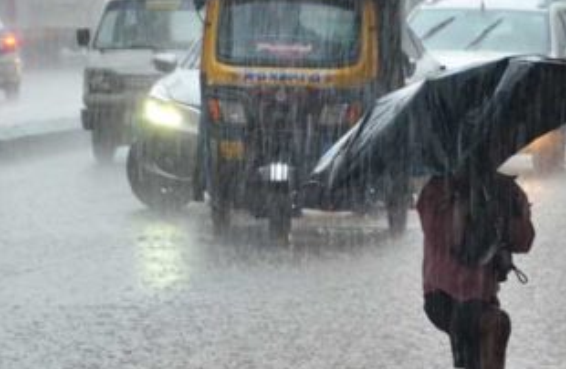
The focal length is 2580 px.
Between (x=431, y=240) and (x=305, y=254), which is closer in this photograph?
(x=431, y=240)

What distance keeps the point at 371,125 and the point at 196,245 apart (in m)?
8.44

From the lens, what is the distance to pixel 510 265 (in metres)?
8.40

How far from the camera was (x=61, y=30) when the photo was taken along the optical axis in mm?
58324

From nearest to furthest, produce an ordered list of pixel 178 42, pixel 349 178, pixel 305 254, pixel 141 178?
pixel 349 178
pixel 305 254
pixel 141 178
pixel 178 42

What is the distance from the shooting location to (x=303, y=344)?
11.9 m

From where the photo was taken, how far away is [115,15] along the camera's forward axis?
84.7 ft

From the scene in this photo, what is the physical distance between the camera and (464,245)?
8.36 metres

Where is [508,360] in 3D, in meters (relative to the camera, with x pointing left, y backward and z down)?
(-0.99, -11.33, 0.77)

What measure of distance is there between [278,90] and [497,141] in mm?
8847

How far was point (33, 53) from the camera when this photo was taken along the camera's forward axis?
58762 mm

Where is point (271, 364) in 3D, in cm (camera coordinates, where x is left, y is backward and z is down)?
(5, -1120, 78)

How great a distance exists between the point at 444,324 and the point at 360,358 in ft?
9.30

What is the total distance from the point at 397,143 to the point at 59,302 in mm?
5651

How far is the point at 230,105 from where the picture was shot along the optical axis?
17.1 metres

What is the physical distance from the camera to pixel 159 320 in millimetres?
12641

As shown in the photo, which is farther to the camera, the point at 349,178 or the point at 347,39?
the point at 347,39

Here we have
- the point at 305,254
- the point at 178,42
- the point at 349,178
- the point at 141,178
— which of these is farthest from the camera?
the point at 178,42

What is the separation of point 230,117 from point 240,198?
564mm

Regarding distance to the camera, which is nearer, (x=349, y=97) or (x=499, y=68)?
(x=499, y=68)

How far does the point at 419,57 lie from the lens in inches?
802

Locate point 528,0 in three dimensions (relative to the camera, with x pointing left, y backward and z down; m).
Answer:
(-2.51, -26.57, -1.88)

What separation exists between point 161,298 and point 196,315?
0.73 meters
